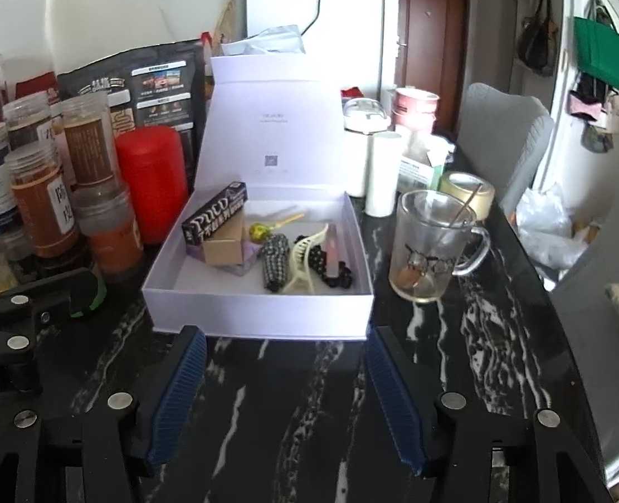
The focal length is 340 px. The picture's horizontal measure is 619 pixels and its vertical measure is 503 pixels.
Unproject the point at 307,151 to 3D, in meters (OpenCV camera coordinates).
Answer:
(-0.002, -0.150, 0.501)

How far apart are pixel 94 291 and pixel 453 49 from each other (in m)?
4.173

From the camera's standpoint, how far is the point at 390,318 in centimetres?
36.6

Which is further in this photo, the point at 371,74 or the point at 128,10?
the point at 371,74

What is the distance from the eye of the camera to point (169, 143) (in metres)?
0.402

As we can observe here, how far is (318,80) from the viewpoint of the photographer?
0.554 meters

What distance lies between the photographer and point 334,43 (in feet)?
3.204

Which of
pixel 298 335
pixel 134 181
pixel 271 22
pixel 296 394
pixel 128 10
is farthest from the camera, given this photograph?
pixel 271 22

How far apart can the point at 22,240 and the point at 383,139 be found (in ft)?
1.625

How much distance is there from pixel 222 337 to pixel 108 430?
28.0cm

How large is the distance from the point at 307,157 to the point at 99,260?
32.4 cm

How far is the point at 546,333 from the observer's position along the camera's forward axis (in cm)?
34.0

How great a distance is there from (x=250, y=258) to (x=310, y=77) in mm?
349

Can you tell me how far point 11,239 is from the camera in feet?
0.917

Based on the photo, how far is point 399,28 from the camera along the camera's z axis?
10.388 ft

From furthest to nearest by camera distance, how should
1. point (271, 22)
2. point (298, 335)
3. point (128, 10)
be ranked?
point (271, 22) → point (128, 10) → point (298, 335)

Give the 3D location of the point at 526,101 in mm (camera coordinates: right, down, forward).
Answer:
(557, -372, 683)

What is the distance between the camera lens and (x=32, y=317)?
0.290 feet

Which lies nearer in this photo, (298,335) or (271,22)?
(298,335)

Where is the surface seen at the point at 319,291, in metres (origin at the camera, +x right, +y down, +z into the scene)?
(0.012, 0.046, 0.393)

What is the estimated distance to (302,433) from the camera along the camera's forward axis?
0.255m

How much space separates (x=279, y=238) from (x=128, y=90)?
0.328 meters

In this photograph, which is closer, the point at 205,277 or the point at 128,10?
the point at 205,277
